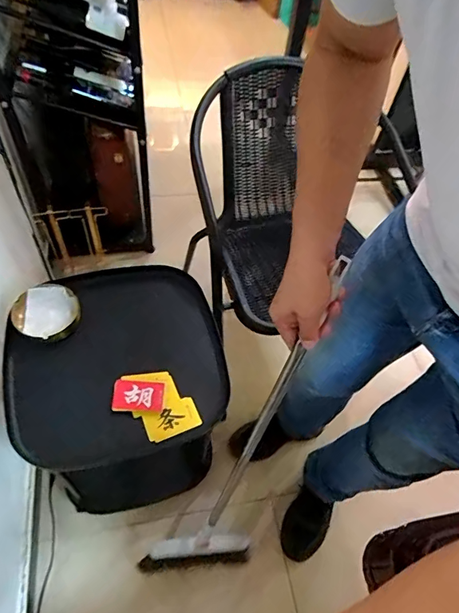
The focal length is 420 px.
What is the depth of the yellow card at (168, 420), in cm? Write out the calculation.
Opposite edges: (145, 432), (197, 410)
Real size ≈ 9.8 cm
Size in pixels = √((197 − 145)² + (432 − 410)²) = 56 px
Depth = focal length × real size / size in pixels = 420 × 9.8 / 56 = 73.5 cm
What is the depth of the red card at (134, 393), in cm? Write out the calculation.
Opposite edges: (112, 394), (163, 399)
Real size ≈ 9.0 cm
Size in pixels = √((163 − 112)² + (399 − 394)²) = 51 px
Depth = focal length × real size / size in pixels = 420 × 9.0 / 51 = 74.1 cm
